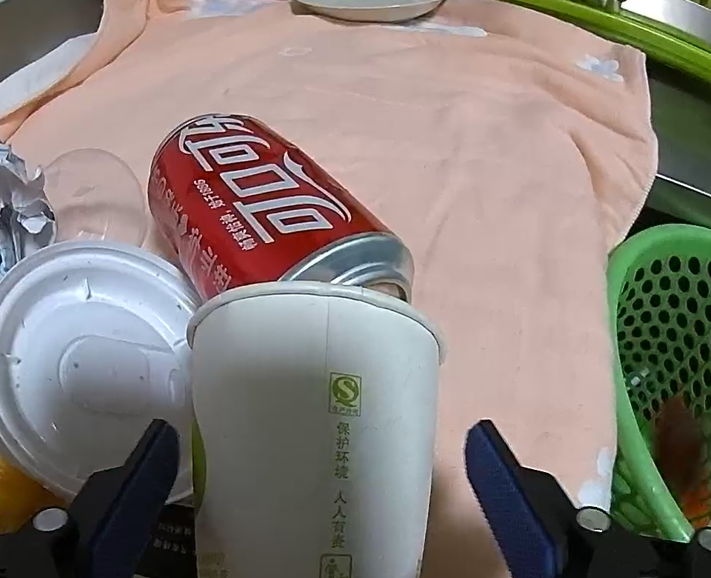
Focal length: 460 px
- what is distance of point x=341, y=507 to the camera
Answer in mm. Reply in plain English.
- The estimated depth of point x=341, y=507 from the camera is 86 millimeters.
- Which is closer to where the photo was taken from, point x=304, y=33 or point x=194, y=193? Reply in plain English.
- Between point x=304, y=33 and point x=194, y=193, the one that comes first in depth is point x=194, y=193.
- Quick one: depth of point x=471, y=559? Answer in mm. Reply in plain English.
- Point x=471, y=559 lies at roughly 125 millimeters from the camera.
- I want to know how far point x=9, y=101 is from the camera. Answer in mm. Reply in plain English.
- The depth at point x=9, y=101 is 292 millimeters.
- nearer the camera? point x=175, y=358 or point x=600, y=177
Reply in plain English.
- From the camera's viewpoint, the closer of point x=175, y=358 and point x=600, y=177 is point x=175, y=358.
